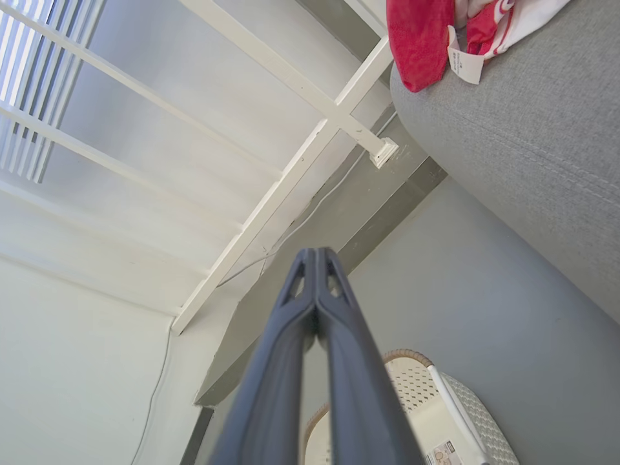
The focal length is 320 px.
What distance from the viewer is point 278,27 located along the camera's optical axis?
84.1 cm

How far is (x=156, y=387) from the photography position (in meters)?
1.014

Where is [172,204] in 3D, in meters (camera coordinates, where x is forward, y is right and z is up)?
(1.057, -0.465, 0.095)

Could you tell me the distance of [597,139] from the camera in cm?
17.3

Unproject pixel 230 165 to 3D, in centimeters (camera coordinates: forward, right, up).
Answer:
(103.2, -26.0, 22.2)

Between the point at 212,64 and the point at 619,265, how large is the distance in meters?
0.947

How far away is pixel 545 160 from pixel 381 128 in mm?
731

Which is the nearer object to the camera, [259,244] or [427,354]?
[427,354]

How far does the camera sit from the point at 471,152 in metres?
0.284

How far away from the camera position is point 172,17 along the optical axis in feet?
2.555

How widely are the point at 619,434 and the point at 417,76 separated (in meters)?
0.446

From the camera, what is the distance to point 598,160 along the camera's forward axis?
173 millimetres

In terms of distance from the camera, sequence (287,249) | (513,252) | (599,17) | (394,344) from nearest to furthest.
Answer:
(599,17), (513,252), (394,344), (287,249)

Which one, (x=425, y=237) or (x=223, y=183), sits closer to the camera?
(x=425, y=237)

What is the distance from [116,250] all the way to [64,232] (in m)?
0.149

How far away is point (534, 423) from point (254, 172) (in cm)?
92.4

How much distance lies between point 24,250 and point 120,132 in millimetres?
424

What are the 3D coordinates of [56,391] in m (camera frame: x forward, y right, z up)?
(0.867, -0.726, -0.455)

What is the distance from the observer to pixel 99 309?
94.0 centimetres

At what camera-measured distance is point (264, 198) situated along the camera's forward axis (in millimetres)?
855

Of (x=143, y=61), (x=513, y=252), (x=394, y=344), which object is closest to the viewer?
(x=513, y=252)

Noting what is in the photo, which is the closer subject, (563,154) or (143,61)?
(563,154)

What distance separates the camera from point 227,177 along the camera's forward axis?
105.4 cm
